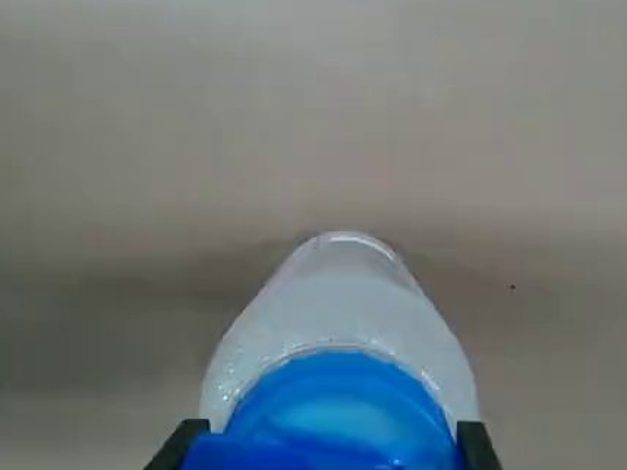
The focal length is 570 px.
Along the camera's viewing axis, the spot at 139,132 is 38.2 centimetres out.
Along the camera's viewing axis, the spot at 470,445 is 12.5 centimetres out.
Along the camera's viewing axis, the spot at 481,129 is 35.4 centimetres out.
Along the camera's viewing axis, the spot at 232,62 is 36.2 centimetres out.
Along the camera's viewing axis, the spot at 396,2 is 34.1 centimetres out.
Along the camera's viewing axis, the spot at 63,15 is 36.7 centimetres out.
